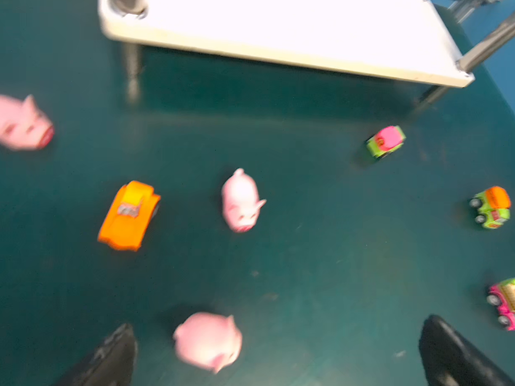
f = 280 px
Sweeping your eyes left to right across the picture, which one do you see second, the pig at pixel (8, 120) or the orange toy car at pixel (132, 211)?
a: the orange toy car
b: the pig
a

If objects were handed over in order from the top of the image to the bottom, which of the orange toy car at pixel (132, 211) or the pig at pixel (8, 120) would be handed over last?
a: the pig
b: the orange toy car
b

Looking at a see-through print of this image from behind, is the pig at pixel (8, 120) to the left or right of the orange toy car at pixel (132, 211)?
a: left
b: right
b

